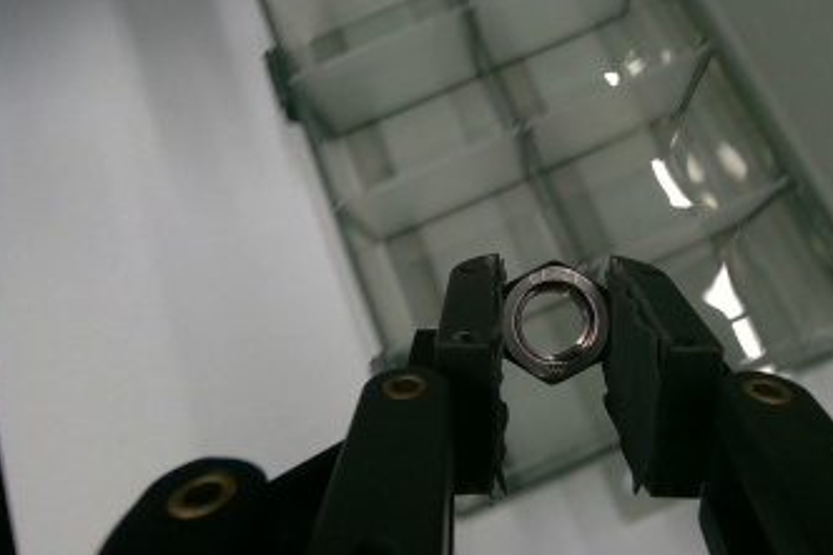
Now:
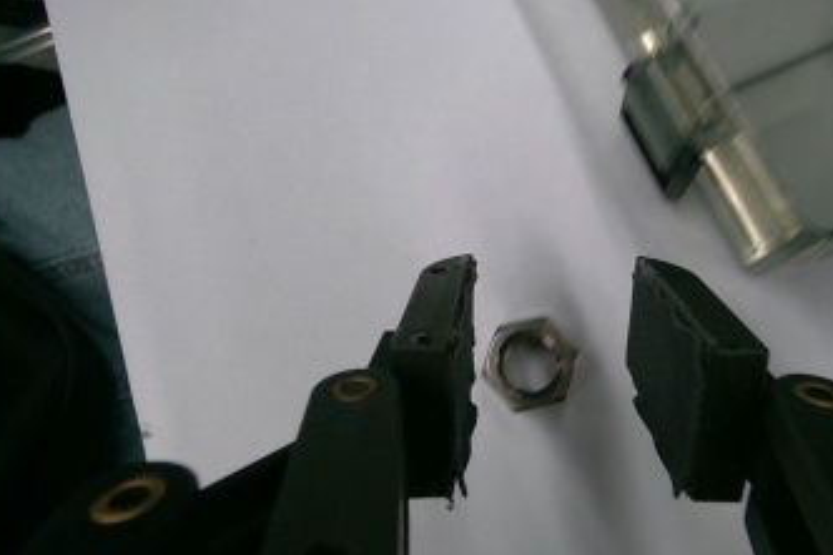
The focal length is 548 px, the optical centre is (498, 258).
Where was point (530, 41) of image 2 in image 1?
[339, 285]
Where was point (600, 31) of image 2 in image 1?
[391, 280]
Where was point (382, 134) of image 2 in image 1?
[226, 355]
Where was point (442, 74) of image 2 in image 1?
[273, 308]
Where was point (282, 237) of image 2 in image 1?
[147, 437]
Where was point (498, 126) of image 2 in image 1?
[311, 354]
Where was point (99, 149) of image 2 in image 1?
[3, 355]
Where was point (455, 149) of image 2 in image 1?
[279, 371]
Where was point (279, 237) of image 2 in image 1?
[145, 437]
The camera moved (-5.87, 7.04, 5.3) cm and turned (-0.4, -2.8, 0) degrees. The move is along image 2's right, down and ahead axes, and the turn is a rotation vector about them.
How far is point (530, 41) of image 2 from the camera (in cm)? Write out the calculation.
Same point in image 1: (339, 285)
Lens distortion: small
With the camera's turn undone = (339, 285) rotated by (0.4, 2.8, 0) degrees = (368, 281)
Parallax in y = 281 - 41 = 240 px
Pixels from centre = 281 - 258 = 23 px
Depth = (focal length * move down - pixels from centre * move ahead) / parallax = (548 * 7.04 - 23 * 5.3) / 240 = (3857.92 - 121.9) / 240 = 3736.02 / 240 = 15.6 cm
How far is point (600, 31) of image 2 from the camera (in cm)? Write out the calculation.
Same point in image 1: (391, 280)
Lens distortion: small
With the camera's turn undone = (391, 280) rotated by (0.4, 2.8, 0) degrees = (419, 276)
Parallax in y = 276 - 31 = 245 px
Pixels from centre = 276 - 258 = 18 px
Depth = (focal length * move down - pixels from centre * move ahead) / parallax = (548 * 7.04 - 18 * 5.3) / 245 = (3857.92 - 95.4) / 245 = 3762.52 / 245 = 15.4 cm
